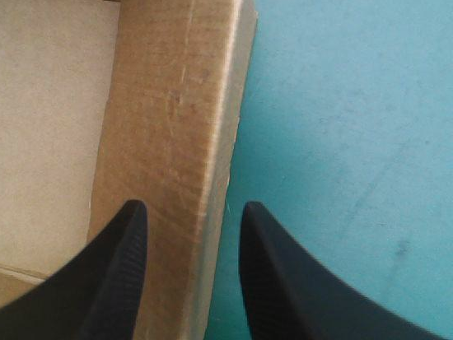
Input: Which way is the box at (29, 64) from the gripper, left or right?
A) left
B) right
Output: A) left
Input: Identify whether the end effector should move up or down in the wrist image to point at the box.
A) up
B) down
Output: A) up
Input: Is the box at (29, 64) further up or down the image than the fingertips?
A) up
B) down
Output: A) up
